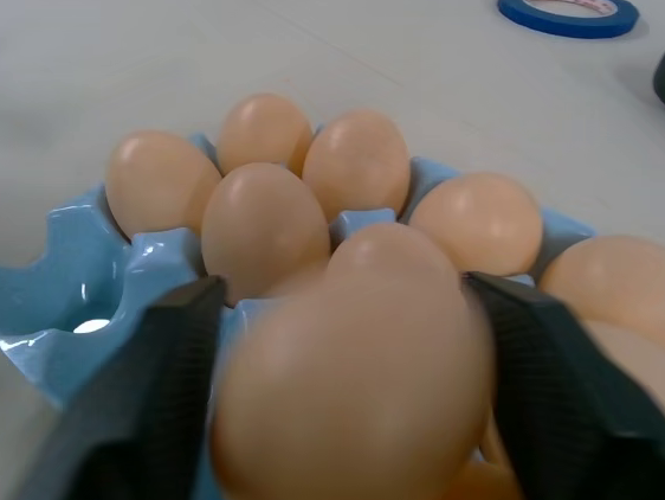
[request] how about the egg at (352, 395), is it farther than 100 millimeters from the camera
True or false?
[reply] False
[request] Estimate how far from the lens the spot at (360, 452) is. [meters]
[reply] 0.064 meters
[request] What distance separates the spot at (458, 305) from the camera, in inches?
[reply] 3.2 inches
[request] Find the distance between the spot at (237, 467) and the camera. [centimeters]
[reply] 6.8 centimeters
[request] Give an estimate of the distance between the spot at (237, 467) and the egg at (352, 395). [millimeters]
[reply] 20 millimeters
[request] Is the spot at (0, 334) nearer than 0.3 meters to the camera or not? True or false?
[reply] True
